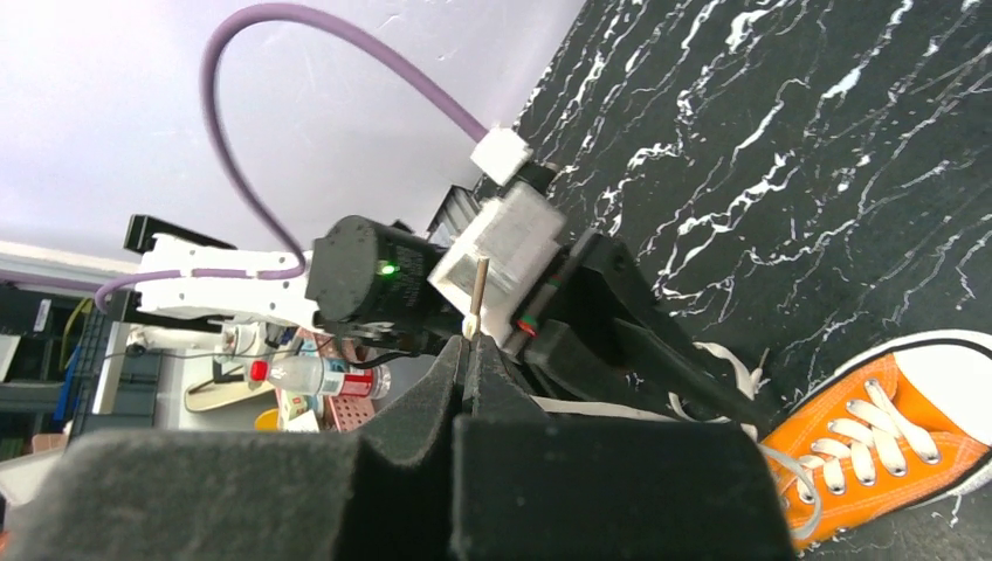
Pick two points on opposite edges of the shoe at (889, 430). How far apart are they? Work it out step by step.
True span ≈ 9.1 cm
Endpoints: (863, 353), (916, 505)
Span in pixels = √((916 − 863)² + (505 − 353)²) = 161 px
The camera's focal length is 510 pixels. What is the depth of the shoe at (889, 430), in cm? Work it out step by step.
Distance from the camera = focal length × true span / span in pixels = 510 × 9.1 / 161 = 28.8 cm
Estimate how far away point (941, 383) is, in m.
0.282
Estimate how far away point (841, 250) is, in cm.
37.3
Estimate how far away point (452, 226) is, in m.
0.833
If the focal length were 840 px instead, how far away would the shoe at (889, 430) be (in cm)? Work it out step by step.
Distance from the camera = focal length × true span / span in pixels = 840 × 9.1 / 161 = 47.5 cm
